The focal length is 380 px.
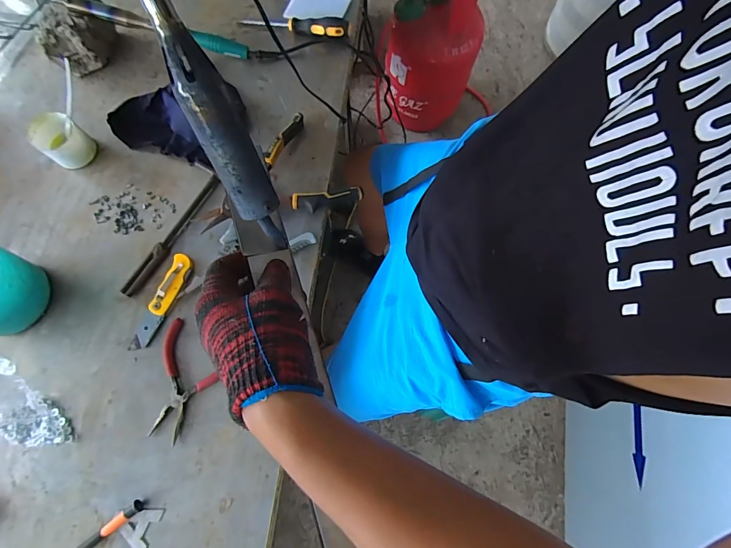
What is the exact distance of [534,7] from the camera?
1.71 meters

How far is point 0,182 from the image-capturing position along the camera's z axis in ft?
1.93

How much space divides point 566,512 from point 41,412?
50.92 inches

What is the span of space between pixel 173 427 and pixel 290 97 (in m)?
0.53

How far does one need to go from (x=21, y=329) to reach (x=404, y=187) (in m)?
0.59

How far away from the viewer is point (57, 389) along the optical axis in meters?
0.51

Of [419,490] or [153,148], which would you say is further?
[153,148]

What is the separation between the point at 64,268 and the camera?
21.90 inches

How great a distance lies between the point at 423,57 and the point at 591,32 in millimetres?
986

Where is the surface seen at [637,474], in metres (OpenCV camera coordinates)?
(0.646, 0.477, 0.901)

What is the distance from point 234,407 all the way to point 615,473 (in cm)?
109.4

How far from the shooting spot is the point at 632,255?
254 millimetres

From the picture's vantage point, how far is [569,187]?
295 millimetres

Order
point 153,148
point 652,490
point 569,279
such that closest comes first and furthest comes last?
point 569,279
point 153,148
point 652,490

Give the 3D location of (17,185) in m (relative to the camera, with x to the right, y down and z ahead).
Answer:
(-0.542, -0.138, 0.589)

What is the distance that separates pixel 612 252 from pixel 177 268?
0.52 m

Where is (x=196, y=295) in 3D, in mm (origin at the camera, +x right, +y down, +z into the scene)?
(-242, 30, 541)

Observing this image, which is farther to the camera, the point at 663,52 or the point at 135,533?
the point at 135,533

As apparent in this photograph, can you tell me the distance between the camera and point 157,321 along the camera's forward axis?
0.52 m

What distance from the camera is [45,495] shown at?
473mm

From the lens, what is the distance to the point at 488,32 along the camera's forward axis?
1.67 meters

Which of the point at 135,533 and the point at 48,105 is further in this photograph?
the point at 48,105

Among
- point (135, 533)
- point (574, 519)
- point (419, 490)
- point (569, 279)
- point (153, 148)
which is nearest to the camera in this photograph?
point (419, 490)
